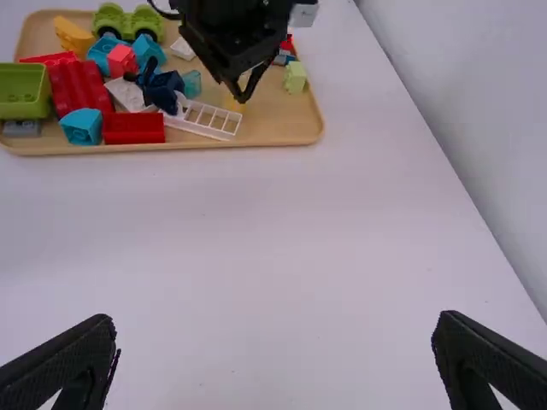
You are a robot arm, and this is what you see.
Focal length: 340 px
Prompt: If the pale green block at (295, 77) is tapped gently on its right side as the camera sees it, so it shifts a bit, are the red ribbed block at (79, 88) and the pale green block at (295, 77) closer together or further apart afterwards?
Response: closer together

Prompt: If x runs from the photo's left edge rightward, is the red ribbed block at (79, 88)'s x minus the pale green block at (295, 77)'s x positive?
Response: no

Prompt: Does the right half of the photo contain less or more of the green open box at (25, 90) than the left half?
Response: less

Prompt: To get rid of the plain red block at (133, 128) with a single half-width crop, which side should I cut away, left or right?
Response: left

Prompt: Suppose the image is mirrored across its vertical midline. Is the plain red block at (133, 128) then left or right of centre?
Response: right

